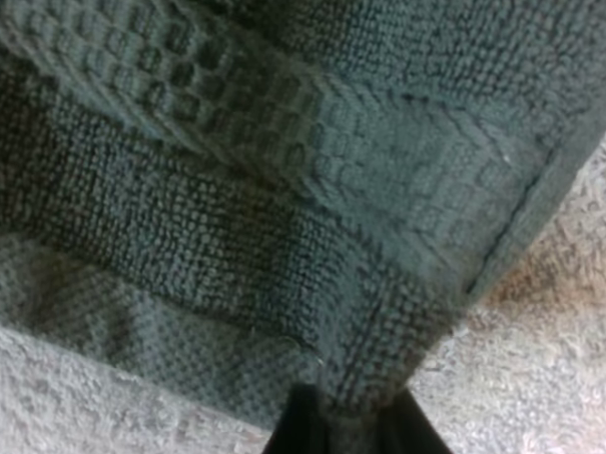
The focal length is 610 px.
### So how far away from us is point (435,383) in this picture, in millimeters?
Around 131 mm.

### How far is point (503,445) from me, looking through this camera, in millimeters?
Around 137 mm.

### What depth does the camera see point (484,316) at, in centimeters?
About 12.2 cm from the camera.

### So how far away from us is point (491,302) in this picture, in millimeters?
About 119 mm from the camera.

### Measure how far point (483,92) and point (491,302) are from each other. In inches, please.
Just about 1.8 in.

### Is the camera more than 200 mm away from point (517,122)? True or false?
false

